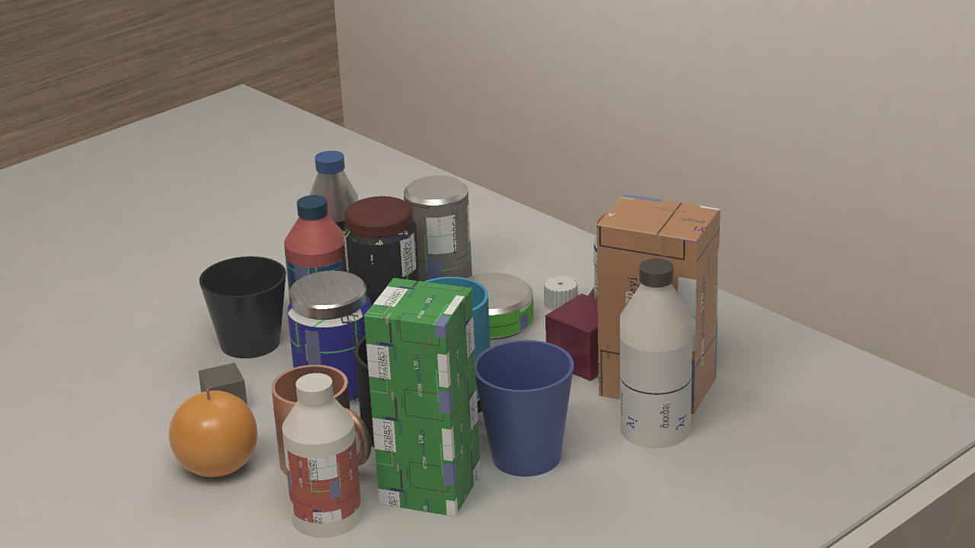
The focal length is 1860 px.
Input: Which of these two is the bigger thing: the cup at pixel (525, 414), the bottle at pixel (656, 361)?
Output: the bottle
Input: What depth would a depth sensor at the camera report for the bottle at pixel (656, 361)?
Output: 1.6m
